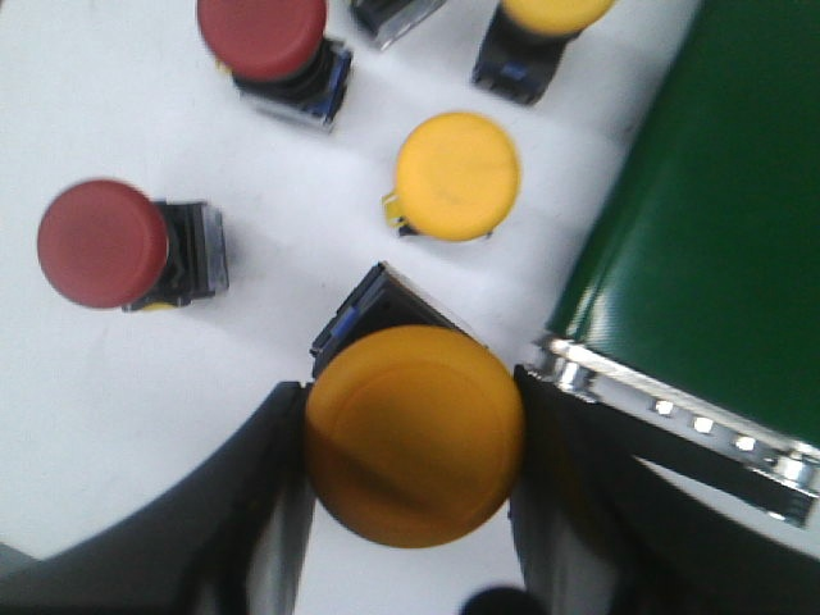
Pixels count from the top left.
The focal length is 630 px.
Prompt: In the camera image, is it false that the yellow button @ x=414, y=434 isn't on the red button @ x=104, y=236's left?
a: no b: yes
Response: a: no

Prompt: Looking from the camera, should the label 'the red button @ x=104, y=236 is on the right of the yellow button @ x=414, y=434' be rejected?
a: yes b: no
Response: a: yes

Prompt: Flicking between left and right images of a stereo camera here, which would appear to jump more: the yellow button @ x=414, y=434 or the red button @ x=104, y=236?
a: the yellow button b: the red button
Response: a: the yellow button

